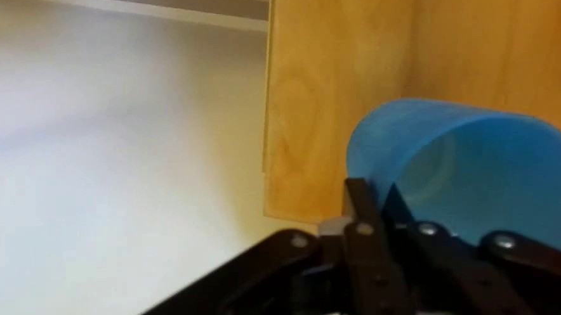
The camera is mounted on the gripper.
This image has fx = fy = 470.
**Question:** please estimate depth for the spot at pixel (497, 46)
Give it in centimetres. Return JSON.
**Answer:** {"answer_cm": 22.2}

**Question:** Find the depth of the blue cup at (431, 122). Give it in centimetres. Return JSON.
**Answer:** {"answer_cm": 15.9}

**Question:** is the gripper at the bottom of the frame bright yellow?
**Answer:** No, the gripper is black or very dark.

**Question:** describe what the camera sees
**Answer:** A dark gripper is at a blue cup lying sideways over a light wooden surface, with a blurry whitish area on the left.

**Question:** The spot at pixel (217, 59) or the spot at pixel (506, 81), farther from camera? Return JSON.
**Answer:** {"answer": "spot at pixel (217, 59)"}

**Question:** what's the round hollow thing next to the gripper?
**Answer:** It looks like a blue plastic cup tipped on its side.

